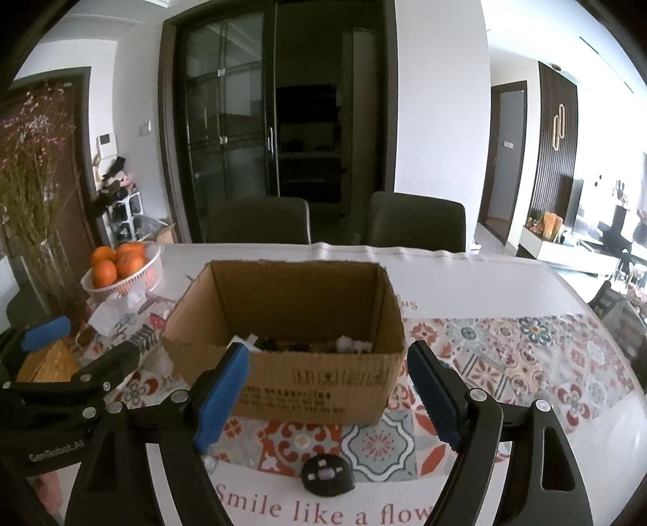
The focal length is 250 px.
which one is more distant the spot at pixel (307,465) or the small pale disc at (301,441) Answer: the small pale disc at (301,441)
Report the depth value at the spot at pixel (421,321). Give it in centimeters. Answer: 43.8cm
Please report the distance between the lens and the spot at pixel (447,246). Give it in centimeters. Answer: 80.7cm
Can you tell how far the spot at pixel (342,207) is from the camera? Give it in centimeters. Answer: 171.7cm
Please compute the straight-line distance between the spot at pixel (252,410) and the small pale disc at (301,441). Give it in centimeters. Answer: 7.1cm
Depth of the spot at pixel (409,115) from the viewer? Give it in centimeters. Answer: 113.1cm
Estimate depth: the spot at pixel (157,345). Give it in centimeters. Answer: 36.8cm
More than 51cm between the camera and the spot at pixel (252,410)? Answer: no
